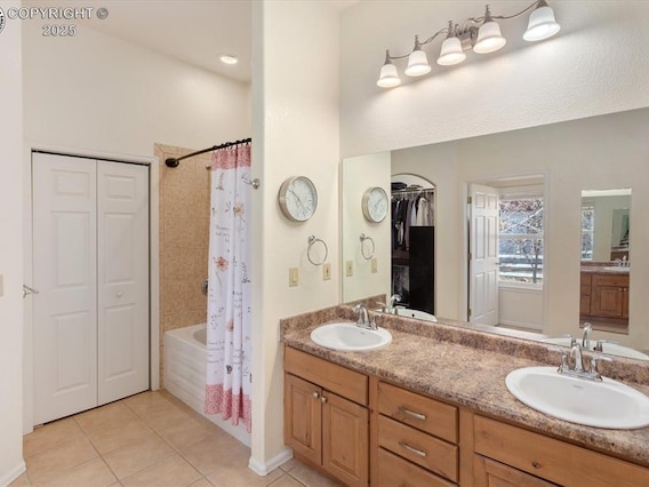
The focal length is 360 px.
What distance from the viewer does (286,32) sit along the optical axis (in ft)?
7.15

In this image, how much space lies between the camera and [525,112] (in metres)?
1.75

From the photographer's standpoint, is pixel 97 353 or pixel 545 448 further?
pixel 97 353

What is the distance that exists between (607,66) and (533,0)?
495 mm

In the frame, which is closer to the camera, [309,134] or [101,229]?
[309,134]

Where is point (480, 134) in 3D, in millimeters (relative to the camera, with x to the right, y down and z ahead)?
(839, -586, 1903)

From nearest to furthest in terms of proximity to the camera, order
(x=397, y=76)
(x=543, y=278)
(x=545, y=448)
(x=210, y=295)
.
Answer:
(x=545, y=448), (x=543, y=278), (x=397, y=76), (x=210, y=295)

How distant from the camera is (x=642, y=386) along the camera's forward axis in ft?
4.61

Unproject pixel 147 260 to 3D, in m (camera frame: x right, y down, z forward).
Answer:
(-1.59, 0.15, 3.25)

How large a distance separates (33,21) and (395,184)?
9.24 feet

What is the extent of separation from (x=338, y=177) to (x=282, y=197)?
1.84 ft

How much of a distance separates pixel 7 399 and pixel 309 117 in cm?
243

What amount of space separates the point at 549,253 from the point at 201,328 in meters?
2.91

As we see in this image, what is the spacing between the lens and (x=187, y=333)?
10.7 ft

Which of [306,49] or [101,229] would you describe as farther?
[101,229]

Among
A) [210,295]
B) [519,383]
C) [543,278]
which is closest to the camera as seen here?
[519,383]

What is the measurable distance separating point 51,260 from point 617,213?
3.55m

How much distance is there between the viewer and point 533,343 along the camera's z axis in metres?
1.71

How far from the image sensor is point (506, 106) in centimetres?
181

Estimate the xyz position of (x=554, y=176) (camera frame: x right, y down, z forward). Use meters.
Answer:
(1.12, -0.32, 1.71)

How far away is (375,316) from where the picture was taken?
2354 millimetres

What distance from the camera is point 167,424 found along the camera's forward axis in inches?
106

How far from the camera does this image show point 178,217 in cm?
342
